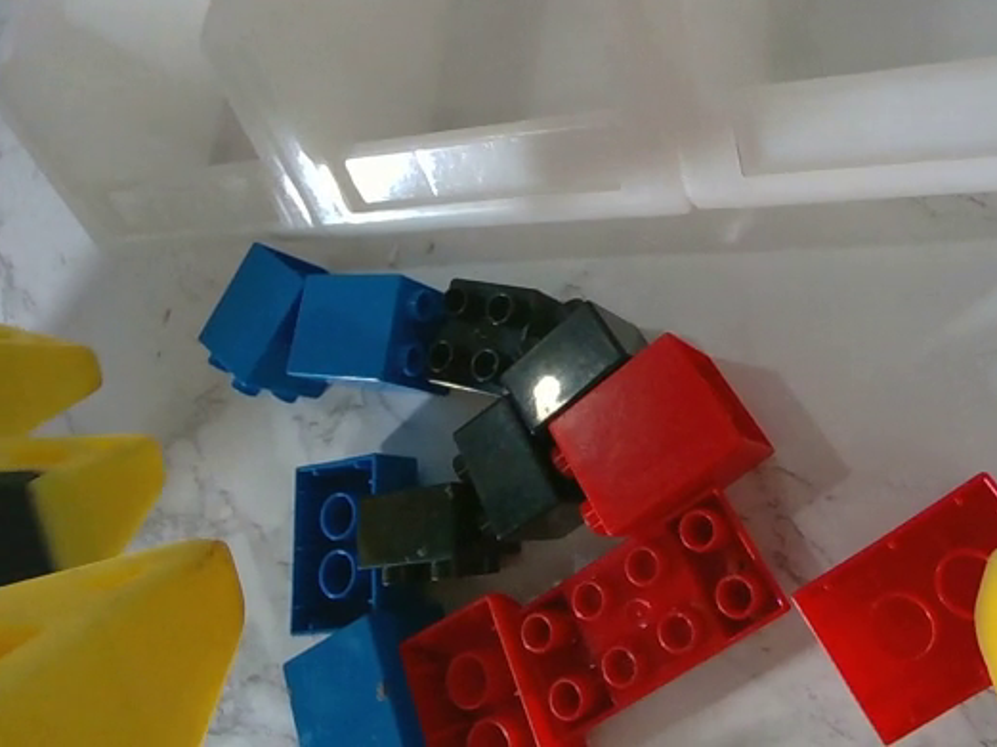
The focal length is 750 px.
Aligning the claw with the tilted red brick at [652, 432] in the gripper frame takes 9 mm to the right and 29 mm down.
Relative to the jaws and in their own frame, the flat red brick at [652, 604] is 10 mm to the right, 65 mm down and 58 mm forward.
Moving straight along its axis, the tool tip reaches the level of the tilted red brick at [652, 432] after 74 mm.
